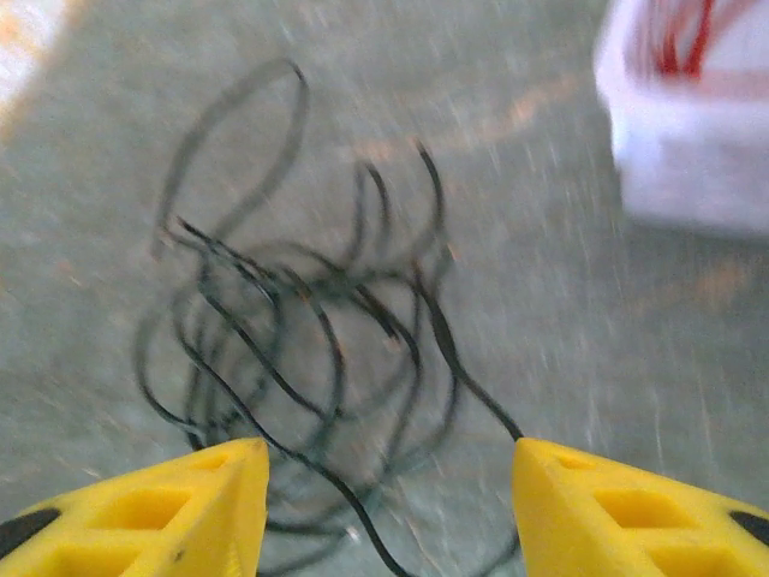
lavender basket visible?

yep

